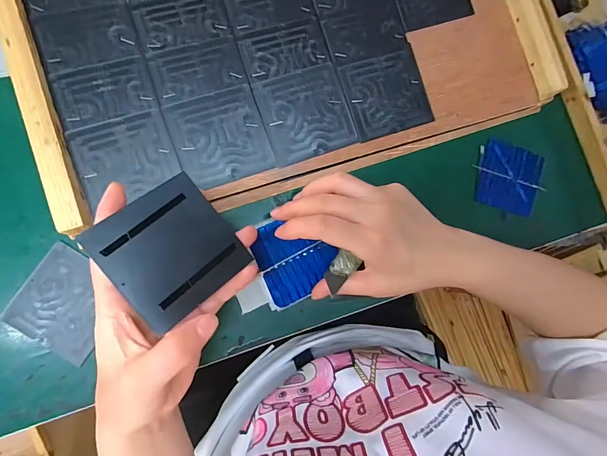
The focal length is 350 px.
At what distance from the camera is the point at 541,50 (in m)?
0.354

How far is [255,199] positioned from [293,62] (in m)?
0.131

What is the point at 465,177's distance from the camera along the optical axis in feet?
1.244

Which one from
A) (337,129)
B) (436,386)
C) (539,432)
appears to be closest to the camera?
(539,432)

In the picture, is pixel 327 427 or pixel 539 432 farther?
pixel 327 427

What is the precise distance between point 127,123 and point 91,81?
4.6cm

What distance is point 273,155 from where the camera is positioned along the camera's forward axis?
12.48 inches

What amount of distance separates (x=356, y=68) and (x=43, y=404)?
40.6 centimetres

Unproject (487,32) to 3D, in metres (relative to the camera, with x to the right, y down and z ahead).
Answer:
(0.187, -0.197, 0.358)

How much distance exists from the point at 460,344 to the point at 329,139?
821mm

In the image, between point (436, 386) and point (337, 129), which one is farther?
point (337, 129)

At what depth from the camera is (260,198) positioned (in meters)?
0.332

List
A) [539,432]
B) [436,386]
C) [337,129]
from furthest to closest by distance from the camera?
[337,129], [436,386], [539,432]

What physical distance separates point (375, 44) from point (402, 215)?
0.177 m

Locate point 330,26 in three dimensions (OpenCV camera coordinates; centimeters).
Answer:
(2.6, -18.9, 33.2)

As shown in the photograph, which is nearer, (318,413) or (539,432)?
(539,432)

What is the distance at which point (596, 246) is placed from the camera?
0.758 metres

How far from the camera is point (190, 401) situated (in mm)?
451

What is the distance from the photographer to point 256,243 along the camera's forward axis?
0.310 m

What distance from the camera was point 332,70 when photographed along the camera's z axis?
12.91 inches

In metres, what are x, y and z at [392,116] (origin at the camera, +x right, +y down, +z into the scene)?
(0.084, -0.105, 0.334)

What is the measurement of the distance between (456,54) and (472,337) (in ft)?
2.368

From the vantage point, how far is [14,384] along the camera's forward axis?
293 millimetres
